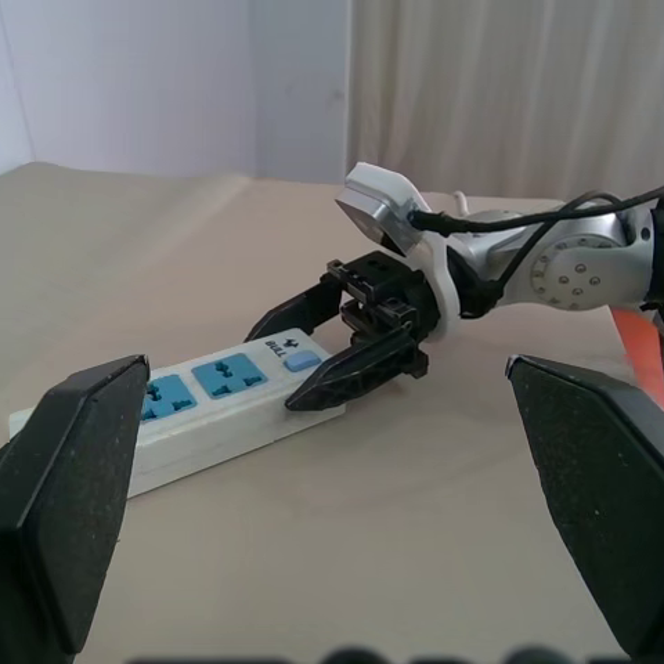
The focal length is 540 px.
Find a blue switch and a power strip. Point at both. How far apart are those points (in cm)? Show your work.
Blue switch: at (300, 360), depth ≈ 31.7 cm
Power strip: at (212, 407), depth ≈ 29.2 cm
Offset in the image plane ≈ 5.4 cm
Depth offset = 31.7 - 29.2 = 2.5 cm
Straight-line distance = sqrt(offset in the image plane^2 + depth offset^2) = sqrt(5.4^2 + 2.5^2) = 6.0 cm
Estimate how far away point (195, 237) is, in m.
0.608
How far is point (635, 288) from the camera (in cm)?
32.2
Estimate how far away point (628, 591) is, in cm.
6.9
